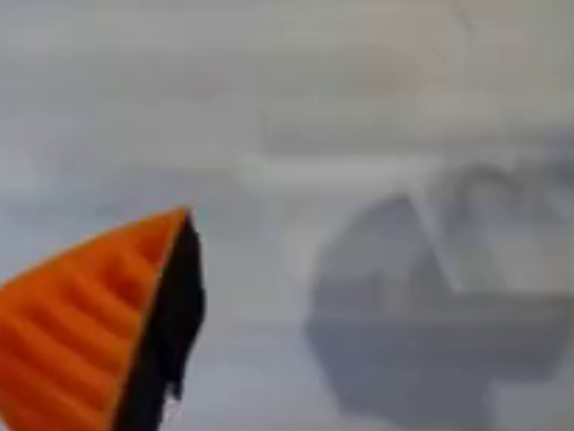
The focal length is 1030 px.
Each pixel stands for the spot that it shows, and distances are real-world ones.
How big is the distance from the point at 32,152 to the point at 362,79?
0.12 m

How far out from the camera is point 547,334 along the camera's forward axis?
0.33 metres

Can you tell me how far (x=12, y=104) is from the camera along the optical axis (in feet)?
1.22

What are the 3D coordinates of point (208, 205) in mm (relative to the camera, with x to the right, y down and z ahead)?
(-26, -4, 357)

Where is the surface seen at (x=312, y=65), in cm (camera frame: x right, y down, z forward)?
(0.9, -5.1, 34.7)

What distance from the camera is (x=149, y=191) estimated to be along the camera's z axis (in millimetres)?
361

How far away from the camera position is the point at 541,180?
331 millimetres

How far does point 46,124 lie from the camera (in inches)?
14.52

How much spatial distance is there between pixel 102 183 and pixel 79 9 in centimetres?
6.1

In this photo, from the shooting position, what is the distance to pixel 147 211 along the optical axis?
1.187ft

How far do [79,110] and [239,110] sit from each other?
0.06m

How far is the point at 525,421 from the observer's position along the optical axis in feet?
1.10

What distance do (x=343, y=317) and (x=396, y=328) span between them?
18 mm

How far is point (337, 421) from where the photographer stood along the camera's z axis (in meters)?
0.35

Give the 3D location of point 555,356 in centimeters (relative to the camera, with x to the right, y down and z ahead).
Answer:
(8.9, 4.7, 33.3)

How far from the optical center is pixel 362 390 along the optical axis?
0.35 metres

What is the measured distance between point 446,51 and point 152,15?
0.337 ft
